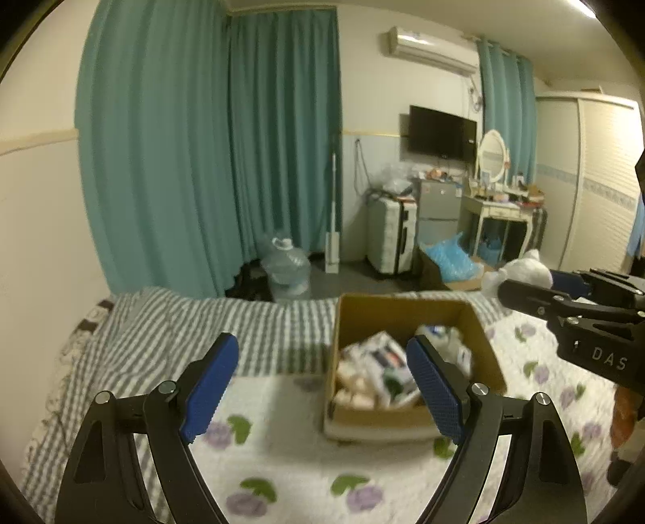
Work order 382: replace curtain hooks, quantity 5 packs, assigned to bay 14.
Which one is closer to the lens, the suitcase at (x=390, y=233) or pixel (x=471, y=263), in this image? pixel (x=471, y=263)
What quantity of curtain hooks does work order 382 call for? Work order 382 calls for 5 packs of curtain hooks.
Depth of the open cardboard box at (x=403, y=310) from the viewer in m? Round it. Just the number. 0.4
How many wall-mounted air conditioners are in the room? One
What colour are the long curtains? Teal
What's the 3D distance the white floral blanket at (x=281, y=464) to the grey striped quilt at (x=181, y=322) in m? Round it. Just the number. 0.3
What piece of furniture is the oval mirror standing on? A white vanity table
